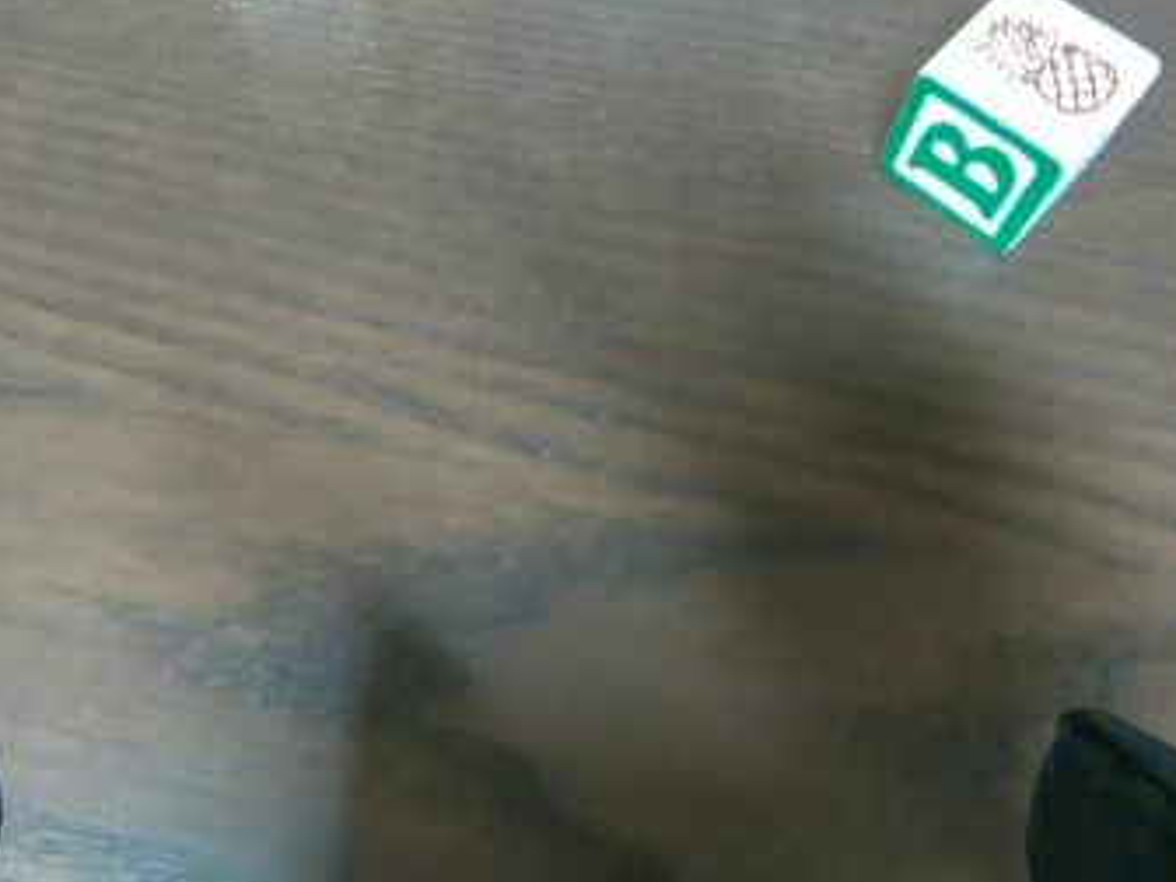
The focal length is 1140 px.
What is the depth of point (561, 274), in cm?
21.4
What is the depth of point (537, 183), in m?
0.222
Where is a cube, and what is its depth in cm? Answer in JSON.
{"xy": [1034, 82], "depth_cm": 19.2}
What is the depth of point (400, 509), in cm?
19.5
